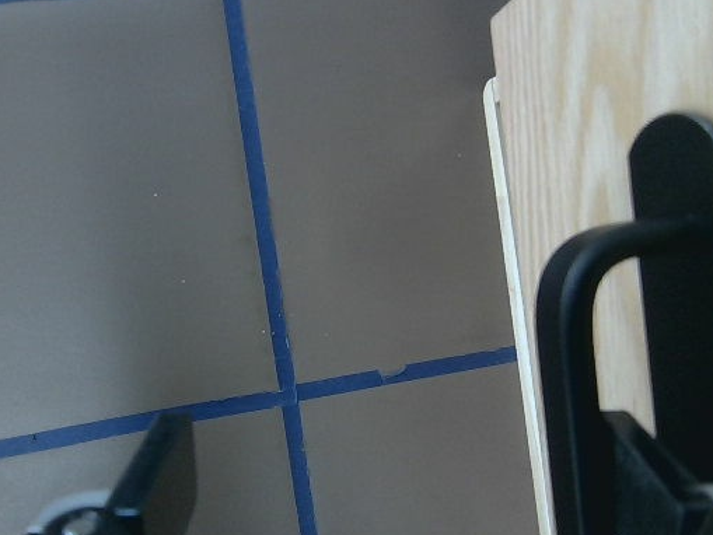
the handle at column 569, row 401 depth value: 0.139 meters
the point at column 607, row 294 vs the point at column 265, row 133 closest: the point at column 607, row 294
distance camera to the point at column 541, row 490: 0.382 meters
line length the handle at column 569, row 401 to the point at column 607, row 343: 0.087 meters
the point at column 268, row 471 depth from viewpoint: 0.367 meters
